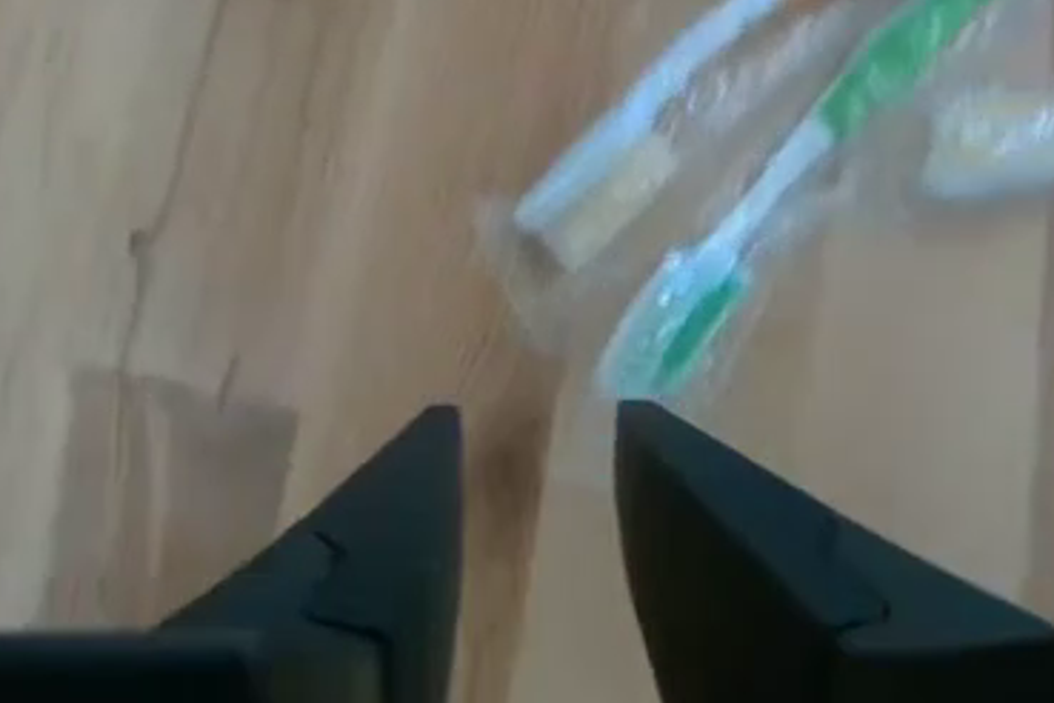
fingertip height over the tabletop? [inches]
2.1
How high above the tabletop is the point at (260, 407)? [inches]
0.0
